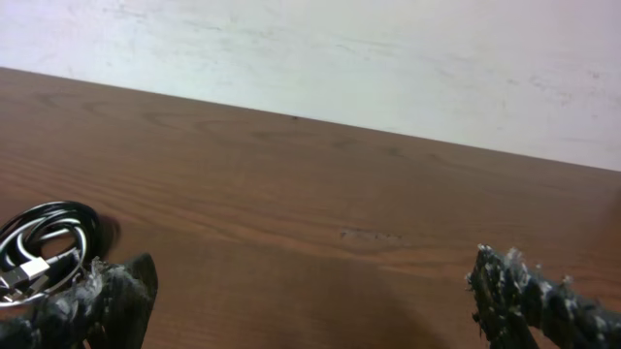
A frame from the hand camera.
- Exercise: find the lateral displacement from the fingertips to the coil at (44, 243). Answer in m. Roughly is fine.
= 0.24 to the left
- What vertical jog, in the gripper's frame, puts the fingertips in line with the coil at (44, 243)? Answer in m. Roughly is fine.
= 0.11 down
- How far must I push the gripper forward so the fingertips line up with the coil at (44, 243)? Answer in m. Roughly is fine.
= 0.16
